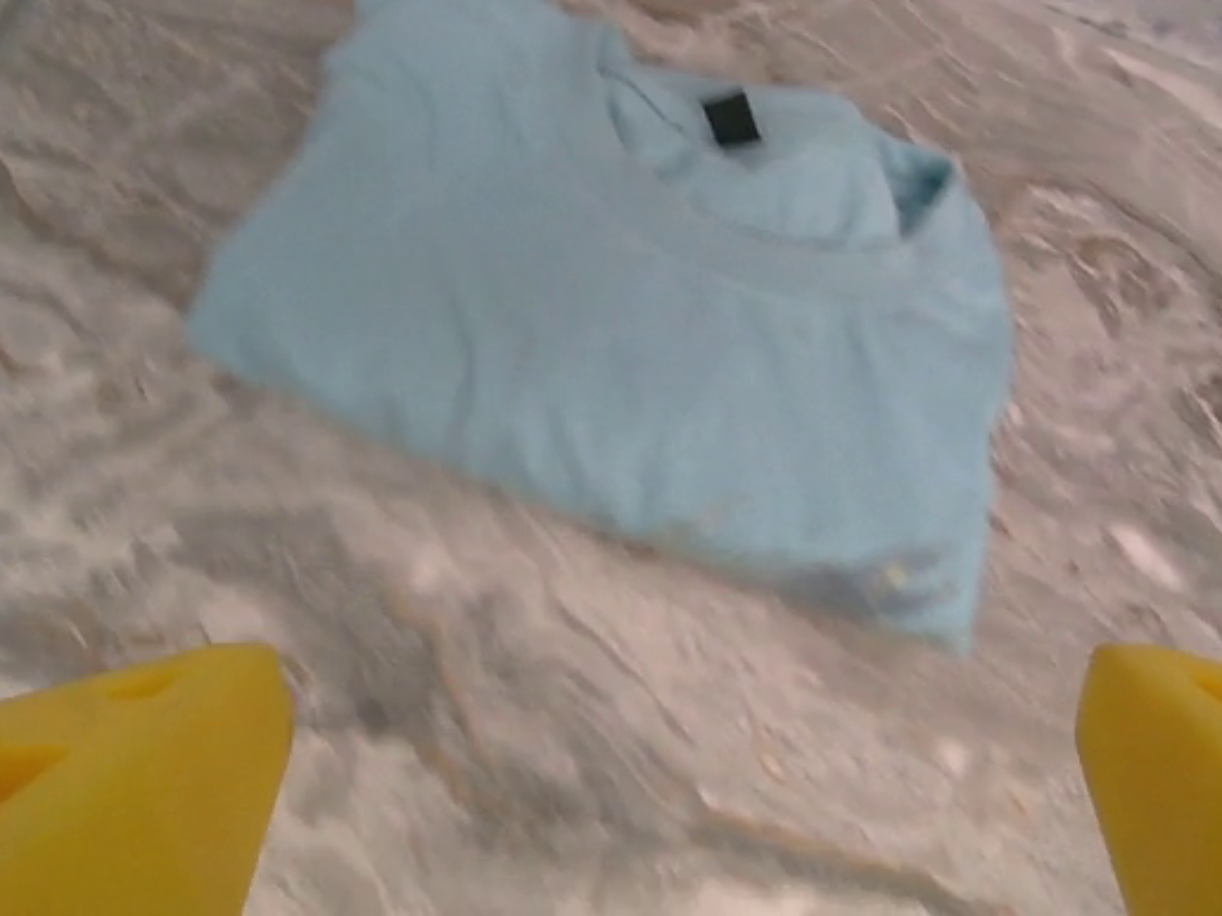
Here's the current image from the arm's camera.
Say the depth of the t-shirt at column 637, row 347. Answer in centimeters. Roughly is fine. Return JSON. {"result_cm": 28}
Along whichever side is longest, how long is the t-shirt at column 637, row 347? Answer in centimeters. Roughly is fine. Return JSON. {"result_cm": 23}
